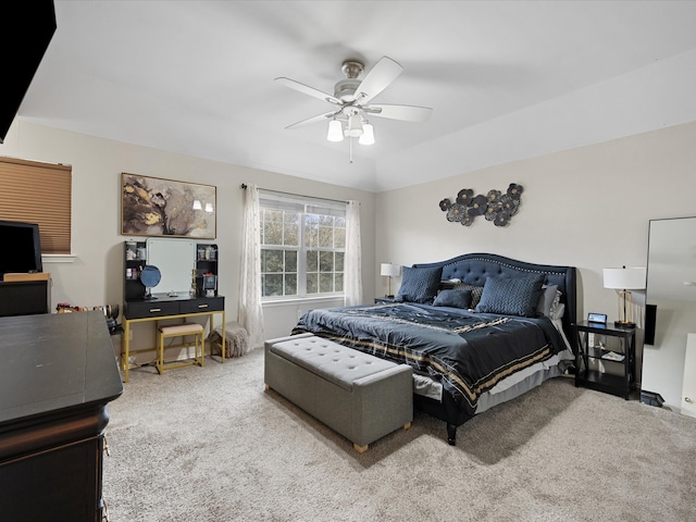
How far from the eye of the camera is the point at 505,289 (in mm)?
3746

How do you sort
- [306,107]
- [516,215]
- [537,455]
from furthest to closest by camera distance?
[516,215] > [306,107] > [537,455]

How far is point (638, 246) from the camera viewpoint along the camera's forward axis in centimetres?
332

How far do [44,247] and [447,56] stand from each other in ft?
13.4

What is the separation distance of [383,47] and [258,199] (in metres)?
2.63

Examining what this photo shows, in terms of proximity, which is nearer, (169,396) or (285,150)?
(169,396)

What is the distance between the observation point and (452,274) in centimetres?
477

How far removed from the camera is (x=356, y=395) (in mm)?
2156

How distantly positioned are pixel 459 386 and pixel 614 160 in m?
3.03

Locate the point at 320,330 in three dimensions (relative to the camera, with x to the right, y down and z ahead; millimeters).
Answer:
(-287, 716, 3475)

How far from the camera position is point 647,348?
3.09 m

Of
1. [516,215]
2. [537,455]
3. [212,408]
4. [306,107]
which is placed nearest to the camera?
[537,455]

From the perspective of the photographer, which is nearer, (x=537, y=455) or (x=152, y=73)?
(x=537, y=455)

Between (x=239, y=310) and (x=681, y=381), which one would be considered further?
(x=239, y=310)

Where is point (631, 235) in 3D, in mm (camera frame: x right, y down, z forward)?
(2845, -257, 3367)

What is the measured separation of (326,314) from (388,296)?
2.14 m

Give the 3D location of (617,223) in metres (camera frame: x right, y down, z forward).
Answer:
(2.78, -0.39, 3.46)

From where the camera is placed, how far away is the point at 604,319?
11.0 ft

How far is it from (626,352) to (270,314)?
13.3ft

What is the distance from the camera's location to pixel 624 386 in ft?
10.0

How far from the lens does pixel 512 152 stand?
13.6ft

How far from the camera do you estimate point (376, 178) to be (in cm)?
589

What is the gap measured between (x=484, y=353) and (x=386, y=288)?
3.50 meters
